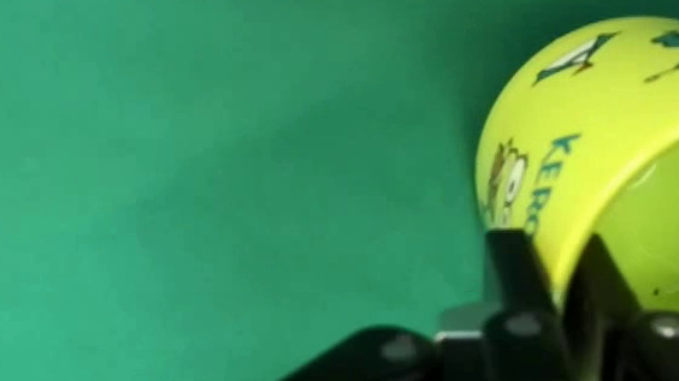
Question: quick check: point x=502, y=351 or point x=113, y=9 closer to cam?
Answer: point x=502, y=351

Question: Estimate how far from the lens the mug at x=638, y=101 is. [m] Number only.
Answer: 0.160

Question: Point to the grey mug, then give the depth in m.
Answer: not in the image

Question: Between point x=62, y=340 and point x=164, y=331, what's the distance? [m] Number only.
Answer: 0.028

